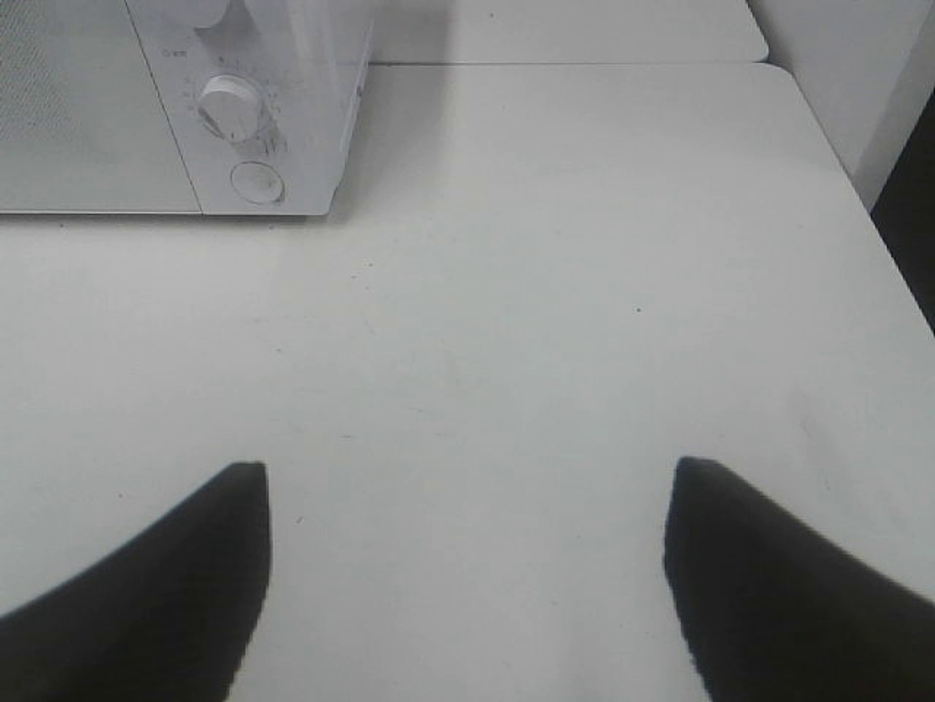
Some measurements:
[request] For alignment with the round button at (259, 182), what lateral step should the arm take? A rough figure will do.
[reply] Left by 14 cm.
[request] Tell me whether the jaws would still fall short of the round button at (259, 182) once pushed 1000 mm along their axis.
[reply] No.
